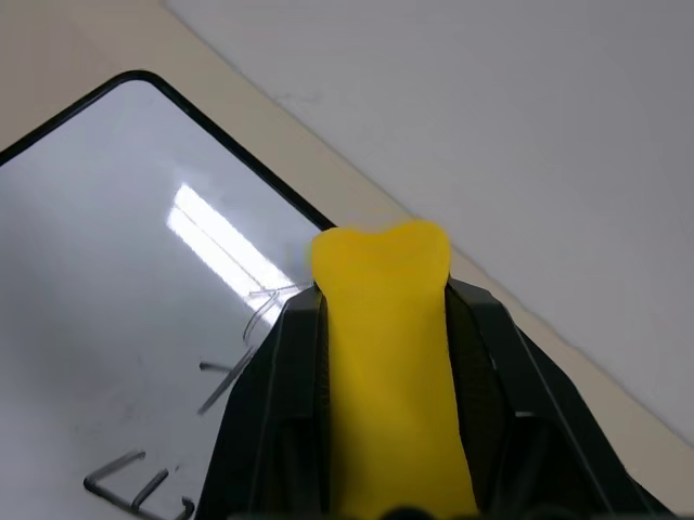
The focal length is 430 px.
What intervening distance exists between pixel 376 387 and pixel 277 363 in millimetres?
25

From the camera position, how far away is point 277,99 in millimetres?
142

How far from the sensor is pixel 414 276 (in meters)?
0.10

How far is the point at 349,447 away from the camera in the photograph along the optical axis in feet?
0.27

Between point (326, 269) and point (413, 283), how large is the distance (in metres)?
0.02

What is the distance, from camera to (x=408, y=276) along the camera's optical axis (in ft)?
0.32

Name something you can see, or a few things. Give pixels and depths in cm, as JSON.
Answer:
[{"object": "eraser", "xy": [384, 347], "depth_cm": 8.9}]

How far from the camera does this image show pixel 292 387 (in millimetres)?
64

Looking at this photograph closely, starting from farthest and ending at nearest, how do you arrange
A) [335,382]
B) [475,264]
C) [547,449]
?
[475,264], [335,382], [547,449]

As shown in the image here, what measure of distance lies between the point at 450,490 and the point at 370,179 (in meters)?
0.09

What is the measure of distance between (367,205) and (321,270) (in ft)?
0.14

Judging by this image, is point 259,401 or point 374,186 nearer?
point 259,401

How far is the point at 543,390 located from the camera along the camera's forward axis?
0.06 metres

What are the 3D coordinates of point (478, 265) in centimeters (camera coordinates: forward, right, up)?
(13.2, 4.2, -0.2)

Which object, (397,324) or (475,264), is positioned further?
(475,264)

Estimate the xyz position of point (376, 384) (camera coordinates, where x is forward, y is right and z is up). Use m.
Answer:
(0.085, 0.007, -0.025)

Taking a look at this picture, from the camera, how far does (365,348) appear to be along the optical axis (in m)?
0.09

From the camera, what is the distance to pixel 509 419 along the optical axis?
0.06 m
